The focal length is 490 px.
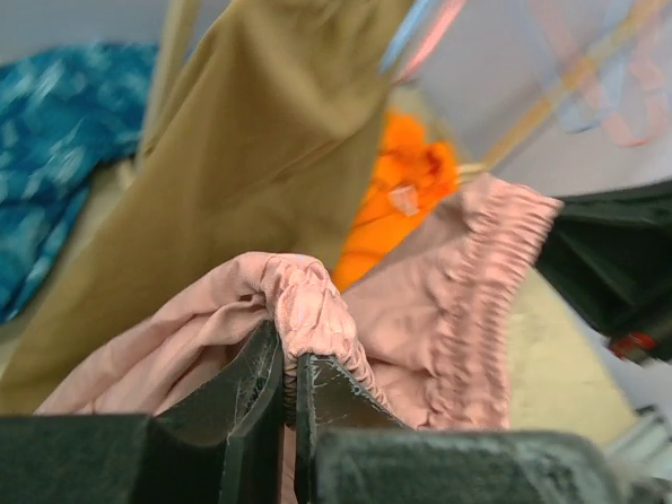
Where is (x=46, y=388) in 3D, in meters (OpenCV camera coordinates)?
(-0.247, 0.116, 0.403)

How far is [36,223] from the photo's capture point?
17.91 inches

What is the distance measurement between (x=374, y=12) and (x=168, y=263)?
216 mm

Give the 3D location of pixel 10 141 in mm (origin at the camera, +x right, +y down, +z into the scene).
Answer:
(-341, -115, 492)

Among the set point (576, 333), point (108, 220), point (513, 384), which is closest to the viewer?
point (108, 220)

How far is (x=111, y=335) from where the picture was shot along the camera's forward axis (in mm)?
377

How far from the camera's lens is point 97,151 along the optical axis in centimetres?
52.8

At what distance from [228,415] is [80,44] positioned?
0.696 m

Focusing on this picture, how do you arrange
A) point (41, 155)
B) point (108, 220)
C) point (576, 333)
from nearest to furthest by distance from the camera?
point (108, 220) → point (41, 155) → point (576, 333)

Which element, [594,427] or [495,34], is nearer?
[594,427]

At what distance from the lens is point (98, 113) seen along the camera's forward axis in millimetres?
558

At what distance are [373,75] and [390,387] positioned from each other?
0.714 ft

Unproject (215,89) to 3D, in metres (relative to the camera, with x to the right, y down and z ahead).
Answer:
(-0.057, -0.076, 0.224)

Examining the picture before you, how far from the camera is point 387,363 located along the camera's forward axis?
25.3 cm

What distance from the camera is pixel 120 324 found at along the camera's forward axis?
0.369 metres

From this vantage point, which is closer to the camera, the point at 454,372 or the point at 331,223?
the point at 454,372

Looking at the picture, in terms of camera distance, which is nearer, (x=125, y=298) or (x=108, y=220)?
(x=108, y=220)

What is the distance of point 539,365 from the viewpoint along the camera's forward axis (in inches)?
28.26

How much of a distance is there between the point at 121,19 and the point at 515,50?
63.8 centimetres

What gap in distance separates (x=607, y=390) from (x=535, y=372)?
0.470 ft

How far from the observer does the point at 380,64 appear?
1.144 ft

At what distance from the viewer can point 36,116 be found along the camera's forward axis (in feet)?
1.690

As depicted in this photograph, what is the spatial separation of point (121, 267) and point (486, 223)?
22.2 centimetres
